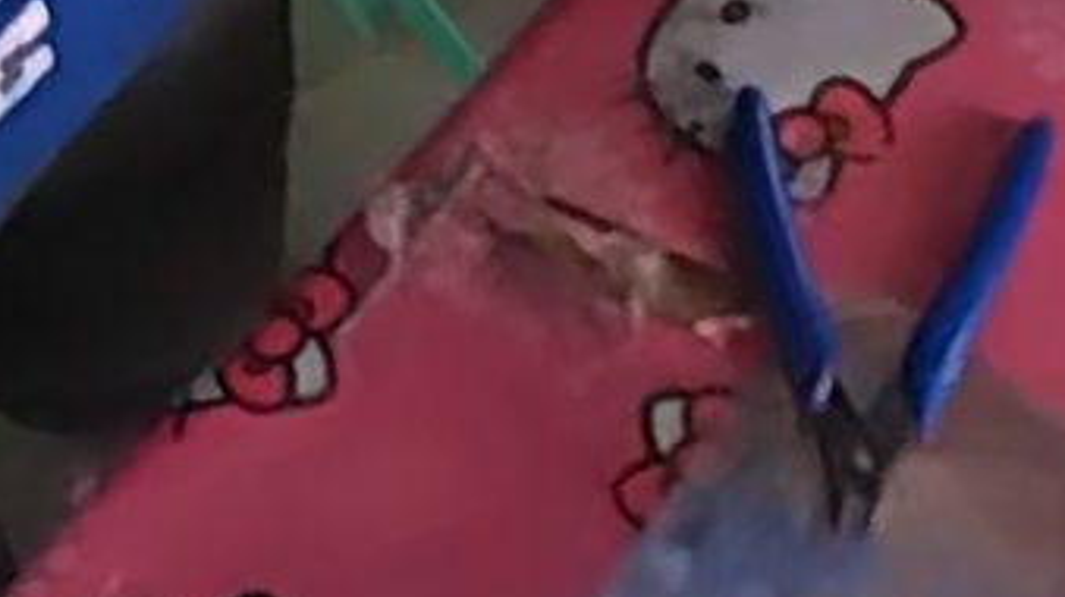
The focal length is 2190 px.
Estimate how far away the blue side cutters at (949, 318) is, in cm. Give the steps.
Opposite edges: (1047, 120), (835, 528)
Actual size ≈ 12.0 cm
Apparent size = √((1047 − 835)² + (528 − 120)²) = 460 px
Depth = focal length × actual size / apparent size = 2190 × 12.0 / 460 = 57.1 cm
